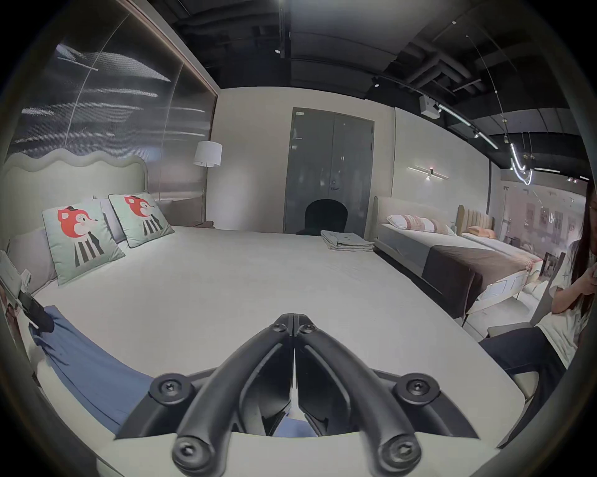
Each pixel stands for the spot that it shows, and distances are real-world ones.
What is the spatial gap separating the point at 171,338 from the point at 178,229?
1179 millimetres

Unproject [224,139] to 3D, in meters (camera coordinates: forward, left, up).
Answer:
(2.512, 1.260, 1.690)

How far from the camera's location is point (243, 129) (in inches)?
98.18

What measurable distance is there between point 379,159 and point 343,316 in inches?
120.94

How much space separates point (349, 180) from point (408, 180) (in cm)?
120.1

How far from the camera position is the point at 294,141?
259.4cm

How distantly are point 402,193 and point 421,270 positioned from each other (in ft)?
6.044

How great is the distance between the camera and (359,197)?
2884mm

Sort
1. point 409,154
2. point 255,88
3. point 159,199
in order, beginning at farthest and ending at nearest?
point 409,154 → point 255,88 → point 159,199

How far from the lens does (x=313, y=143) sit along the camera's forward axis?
261.8 centimetres

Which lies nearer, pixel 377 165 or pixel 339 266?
pixel 339 266

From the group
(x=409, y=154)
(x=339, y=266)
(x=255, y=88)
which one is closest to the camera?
(x=339, y=266)

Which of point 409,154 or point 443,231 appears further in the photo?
point 409,154

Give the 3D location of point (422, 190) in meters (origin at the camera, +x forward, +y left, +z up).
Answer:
(2.829, -2.422, 0.953)

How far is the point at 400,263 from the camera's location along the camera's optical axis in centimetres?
204.4

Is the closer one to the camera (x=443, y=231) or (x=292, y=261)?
(x=292, y=261)

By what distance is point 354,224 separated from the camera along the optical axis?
3.004 m

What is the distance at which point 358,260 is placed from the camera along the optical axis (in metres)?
0.897

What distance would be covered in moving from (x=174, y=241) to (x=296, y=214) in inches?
85.14

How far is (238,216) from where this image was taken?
2.851 metres

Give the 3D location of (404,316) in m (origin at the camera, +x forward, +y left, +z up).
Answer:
(0.443, -0.320, -0.234)

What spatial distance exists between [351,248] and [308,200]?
6.375ft

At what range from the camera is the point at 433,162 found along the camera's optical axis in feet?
8.809
